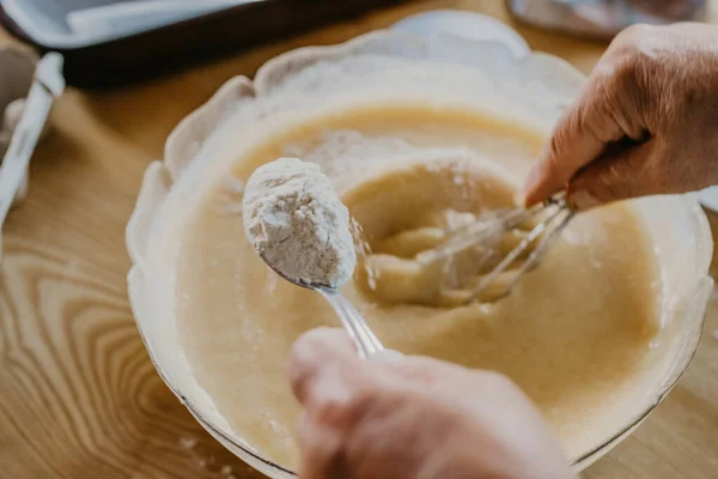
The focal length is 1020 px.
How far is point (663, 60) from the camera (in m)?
0.399
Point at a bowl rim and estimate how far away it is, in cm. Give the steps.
Location: (212, 121)
Opposite edges: (154, 164), (705, 313)
Apparent size = √((705 − 154)² + (313 − 164)²) = 571 px
Physical size ≈ 28.4 cm
Distance = focal length × physical size ÷ apparent size = 1020 × 28.4 ÷ 571 = 50.7 cm
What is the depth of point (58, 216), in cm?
51.1
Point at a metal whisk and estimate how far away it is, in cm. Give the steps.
Location: (492, 235)
Opposite edges: (446, 292), (571, 210)
Apparent size = √((571 − 446)² + (292 − 210)²) = 149 px
Physical size ≈ 6.8 cm
Distance = focal length × physical size ÷ apparent size = 1020 × 6.8 ÷ 149 = 46.6 cm
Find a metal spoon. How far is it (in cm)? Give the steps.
Location: (344, 315)
Opposite edges: (257, 252), (384, 352)
Apparent size = √((384 − 257)² + (352 − 252)²) = 162 px
Physical size ≈ 5.7 cm
Distance = focal length × physical size ÷ apparent size = 1020 × 5.7 ÷ 162 = 35.9 cm
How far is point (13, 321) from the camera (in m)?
0.465
